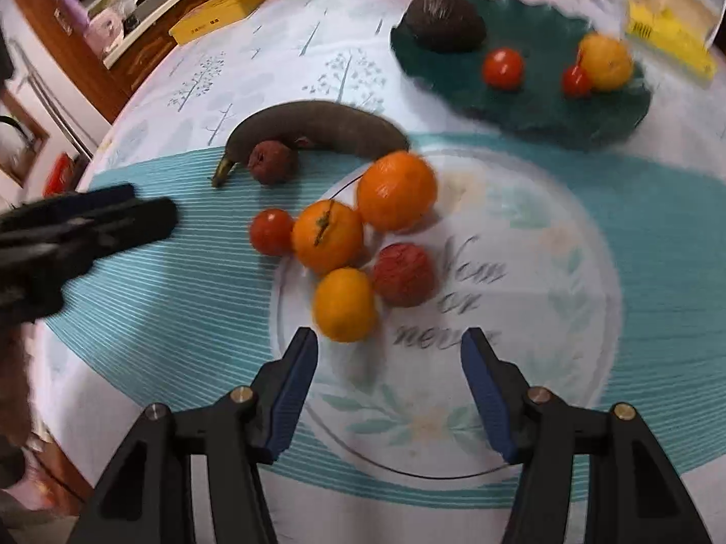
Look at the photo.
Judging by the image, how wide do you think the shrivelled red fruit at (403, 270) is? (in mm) 30 mm
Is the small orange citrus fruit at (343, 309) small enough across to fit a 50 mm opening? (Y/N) Y
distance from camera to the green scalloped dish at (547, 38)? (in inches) 9.1 in
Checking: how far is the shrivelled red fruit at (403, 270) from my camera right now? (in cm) 14.4 cm
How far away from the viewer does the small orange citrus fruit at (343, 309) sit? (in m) 0.139 m
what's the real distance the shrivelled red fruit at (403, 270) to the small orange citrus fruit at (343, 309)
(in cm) 3.3 cm
